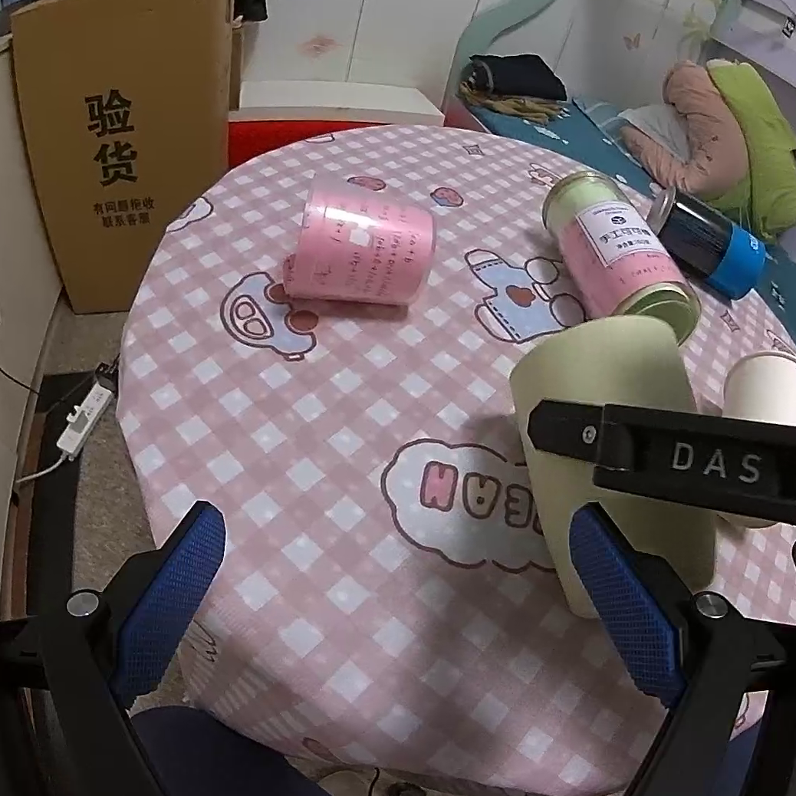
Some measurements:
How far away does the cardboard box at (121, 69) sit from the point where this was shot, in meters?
0.644 m.
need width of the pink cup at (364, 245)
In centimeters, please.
6.6 cm.
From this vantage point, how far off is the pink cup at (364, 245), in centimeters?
22.1 cm.
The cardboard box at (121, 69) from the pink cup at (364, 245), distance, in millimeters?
848 mm.
